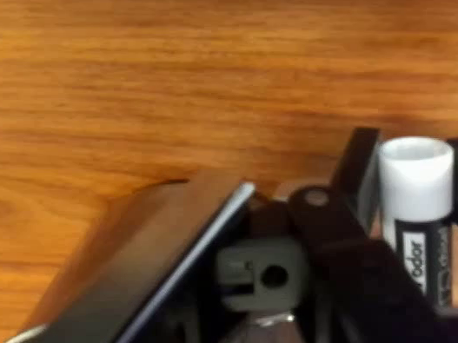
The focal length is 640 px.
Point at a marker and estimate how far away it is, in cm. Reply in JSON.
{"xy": [414, 156], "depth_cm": 15.9}
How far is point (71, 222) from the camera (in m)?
0.23
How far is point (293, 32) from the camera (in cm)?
18.9
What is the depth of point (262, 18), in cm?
18.8
